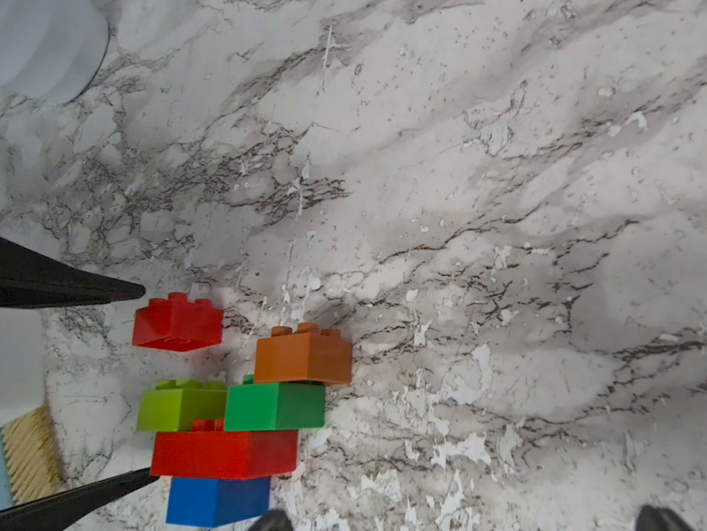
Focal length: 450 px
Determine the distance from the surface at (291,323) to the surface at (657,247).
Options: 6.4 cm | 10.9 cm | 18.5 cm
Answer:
18.5 cm
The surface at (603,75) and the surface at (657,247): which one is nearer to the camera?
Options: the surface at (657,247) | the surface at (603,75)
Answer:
the surface at (657,247)
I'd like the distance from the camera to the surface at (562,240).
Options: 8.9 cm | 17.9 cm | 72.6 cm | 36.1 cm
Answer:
17.9 cm
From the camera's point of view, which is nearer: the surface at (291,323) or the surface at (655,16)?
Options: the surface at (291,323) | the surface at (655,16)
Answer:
the surface at (655,16)
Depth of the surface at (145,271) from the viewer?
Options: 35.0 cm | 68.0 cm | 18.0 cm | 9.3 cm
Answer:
35.0 cm
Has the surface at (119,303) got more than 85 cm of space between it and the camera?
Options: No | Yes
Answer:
No
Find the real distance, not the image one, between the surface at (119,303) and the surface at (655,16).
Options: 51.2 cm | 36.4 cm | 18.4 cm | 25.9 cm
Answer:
36.4 cm
